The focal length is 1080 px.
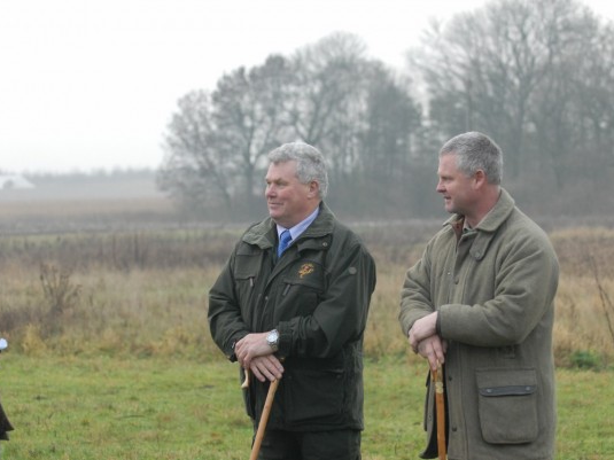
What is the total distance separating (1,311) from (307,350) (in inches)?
422

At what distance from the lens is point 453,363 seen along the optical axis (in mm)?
4670

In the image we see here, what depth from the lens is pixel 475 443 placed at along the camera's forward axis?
4540 mm

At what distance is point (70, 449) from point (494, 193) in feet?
15.4

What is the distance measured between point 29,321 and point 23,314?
0.81ft

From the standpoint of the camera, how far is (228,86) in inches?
2368

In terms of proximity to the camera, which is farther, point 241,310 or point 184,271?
point 184,271

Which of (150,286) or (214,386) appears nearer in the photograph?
(214,386)

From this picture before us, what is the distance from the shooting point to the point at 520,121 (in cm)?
5873

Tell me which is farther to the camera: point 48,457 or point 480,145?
point 48,457

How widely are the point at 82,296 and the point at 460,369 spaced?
12849 millimetres

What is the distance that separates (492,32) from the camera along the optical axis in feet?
192

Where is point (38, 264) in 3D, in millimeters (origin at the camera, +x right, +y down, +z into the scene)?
(-5469, 701, 22088)

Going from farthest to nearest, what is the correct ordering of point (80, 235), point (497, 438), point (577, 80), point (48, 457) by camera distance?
point (577, 80) → point (80, 235) → point (48, 457) → point (497, 438)

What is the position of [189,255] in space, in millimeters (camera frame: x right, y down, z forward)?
(-2668, 575, 24684)

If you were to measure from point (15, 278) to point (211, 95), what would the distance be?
41.9m

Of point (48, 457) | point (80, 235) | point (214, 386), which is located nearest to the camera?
point (48, 457)

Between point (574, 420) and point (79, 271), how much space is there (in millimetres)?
14023

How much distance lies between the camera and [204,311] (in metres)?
15.2

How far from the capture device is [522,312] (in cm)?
446

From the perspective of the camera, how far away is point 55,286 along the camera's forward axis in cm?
1547

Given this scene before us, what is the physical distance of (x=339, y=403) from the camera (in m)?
4.95

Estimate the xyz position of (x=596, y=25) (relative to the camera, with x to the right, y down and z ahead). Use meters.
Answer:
(15.23, -10.76, 56.82)
